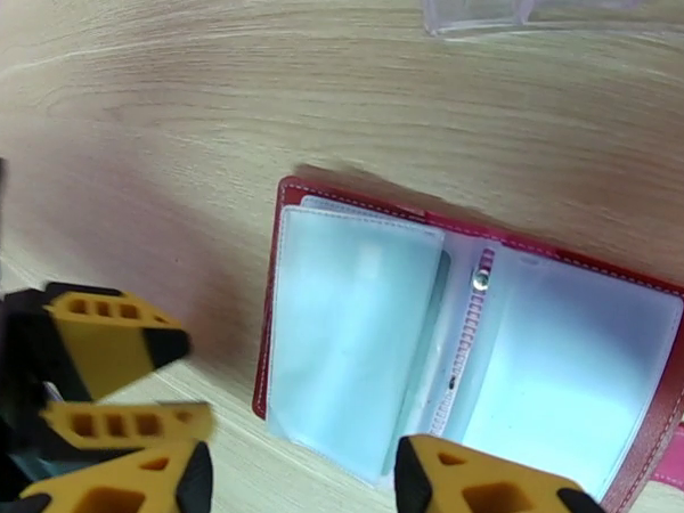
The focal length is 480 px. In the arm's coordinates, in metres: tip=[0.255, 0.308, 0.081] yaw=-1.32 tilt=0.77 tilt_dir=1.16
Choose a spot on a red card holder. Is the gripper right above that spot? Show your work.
Red card holder: pixel (669, 415)
Going straight down, the gripper lands at: (431, 371)
Gap right in the image ≈ 0.081 m
Gap up in the image ≈ -0.009 m
Image right, in the arm's axes = (cos(yaw), sin(yaw)) = (cos(-1.32), sin(-1.32)) = (0.248, -0.969)
Image up, in the arm's axes = (-sin(yaw), cos(yaw)) = (0.969, 0.248)
Move = gap right · image right + gap up · image up = 0.081 · (0.248, -0.969) + (-0.009) · (0.969, 0.248) = (0.011, -0.081) m
Goal = tip + move = (0.255, 0.308) + (0.011, -0.081) = (0.266, 0.227) m
Distance to move = √(0.011² + (-0.081)²) = 0.082 m
Lined up (within 0.02 m)? 0.082 ≥ 0.02, so no
